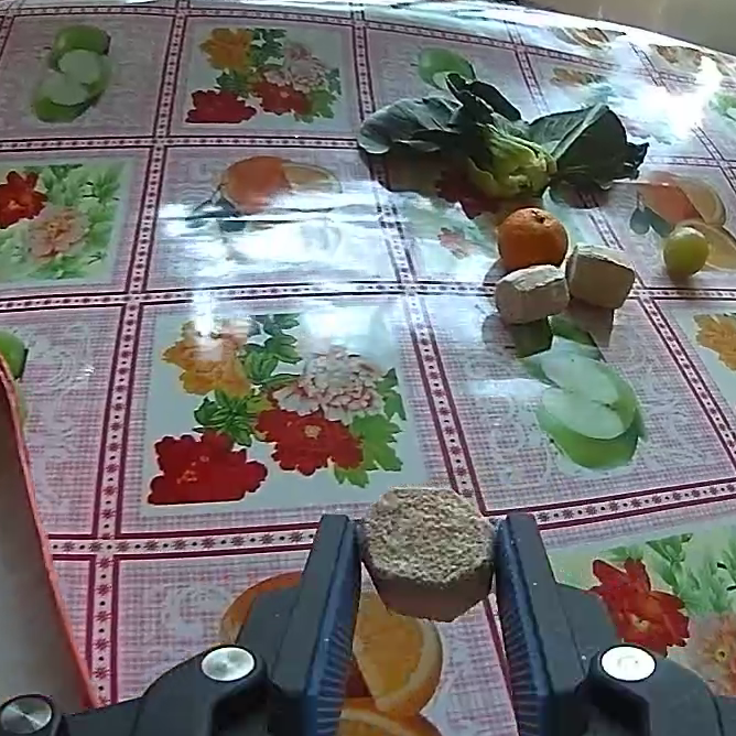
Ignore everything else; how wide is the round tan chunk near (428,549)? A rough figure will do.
The round tan chunk near (428,549): about 2cm.
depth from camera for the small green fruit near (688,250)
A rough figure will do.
About 35cm.
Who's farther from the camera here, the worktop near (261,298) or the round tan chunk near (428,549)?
My answer is the worktop.
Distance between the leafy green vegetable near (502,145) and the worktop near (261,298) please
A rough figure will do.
My estimate is 16cm.
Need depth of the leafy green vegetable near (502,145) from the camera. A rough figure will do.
Roughly 36cm.
